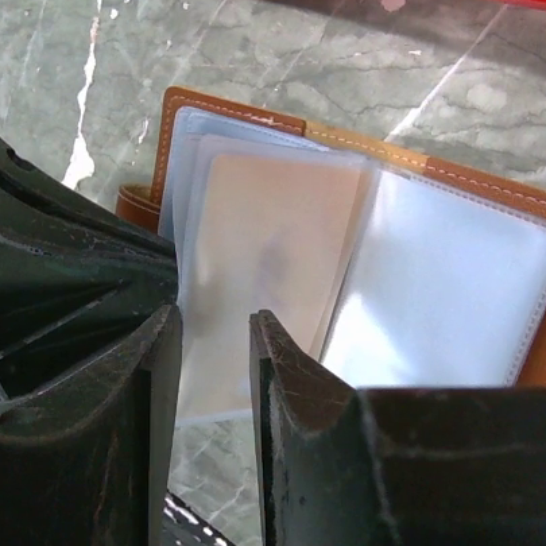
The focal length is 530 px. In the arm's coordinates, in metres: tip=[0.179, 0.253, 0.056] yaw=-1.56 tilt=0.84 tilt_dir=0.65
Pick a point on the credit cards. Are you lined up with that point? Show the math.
Credit cards: pixel (268, 251)
Spot straight below the gripper: (236, 308)
Gap right in the picture ≈ 0.004 m
Gap up in the picture ≈ 0.016 m
Picture right, in the arm's axes = (cos(yaw), sin(yaw)) = (cos(-1.56), sin(-1.56)) = (0.011, -1.000)
Picture up, in the arm's axes = (-sin(yaw), cos(yaw)) = (1.000, 0.011)
Move = gap right × picture right + gap up × picture up = 0.004 × (0.011, -1.000) + 0.016 × (1.000, 0.011) = (0.016, -0.004) m
New position = tip + move = (0.179, 0.253) + (0.016, -0.004) = (0.195, 0.249) m
Length of the move = √(0.016² + (-0.004)²) = 0.016 m
Lined up (within 0.02 m)? 0.016 < 0.02, so yes
